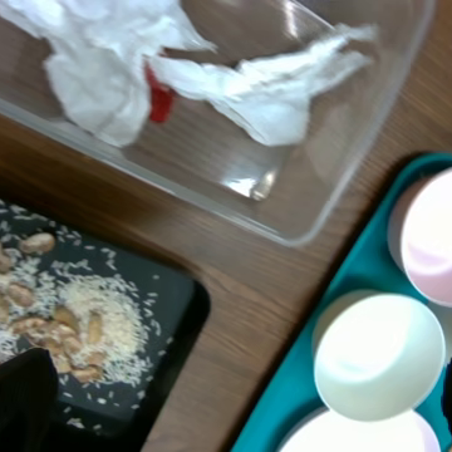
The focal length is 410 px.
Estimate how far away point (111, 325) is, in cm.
33.8
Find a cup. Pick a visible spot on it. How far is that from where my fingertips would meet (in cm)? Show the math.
Where the fingertips would meet: at (247, 371), depth ≈ 9.5 cm
Cup: at (379, 340), depth ≈ 37.7 cm
Forward = object depth - fingertip depth = 37.7 - 9.5 = 28.2 cm
Right of the fingertips ≈ 12.0 cm
Down from the fingertips ≈ 7.2 cm
Distance = √(forward² + right² + down²) = √(28.2² + 12.0² + 7.2²) = 31.5 cm
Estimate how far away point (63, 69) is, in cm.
27.4
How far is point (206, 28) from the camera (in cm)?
31.4
